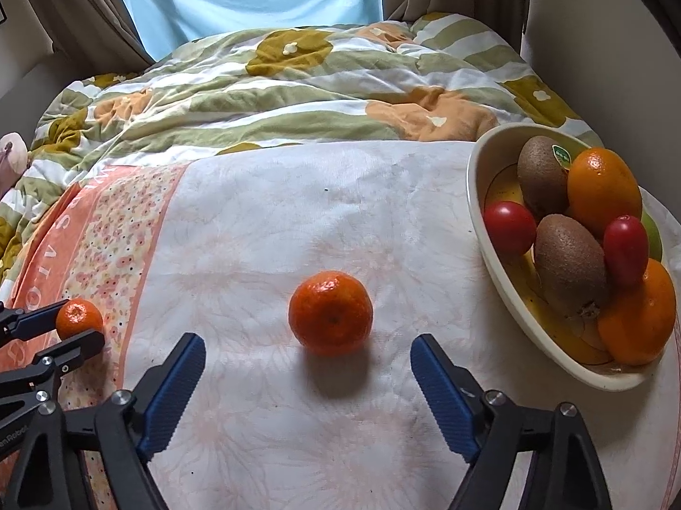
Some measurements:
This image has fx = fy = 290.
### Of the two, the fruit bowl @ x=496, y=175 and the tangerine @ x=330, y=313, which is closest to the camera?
tangerine

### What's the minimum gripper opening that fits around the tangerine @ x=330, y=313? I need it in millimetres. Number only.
37

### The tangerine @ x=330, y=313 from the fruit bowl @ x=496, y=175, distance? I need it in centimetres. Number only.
15.6

